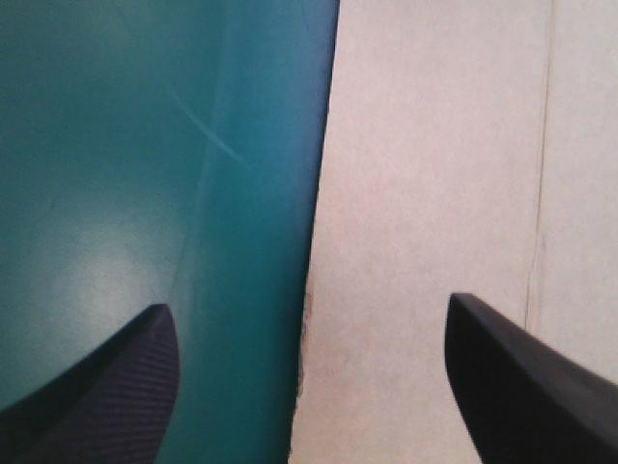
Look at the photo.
Q: Pixel (328, 178) closer than 53 centimeters to the lens? Return a boolean.
A: true
Q: Say the depth of pixel (339, 304).
A: 21 centimeters
Q: How far is the teal-green cover at (116, 146) from me, looking through this camera?
A: 22 centimeters
Q: Estimate the distance that separates pixel (339, 304) and pixel (382, 165).
A: 7 centimeters
Q: What depth does the camera see pixel (206, 415) at?
A: 21 centimeters
Q: Depth reading at pixel (382, 165)?
A: 22 centimeters
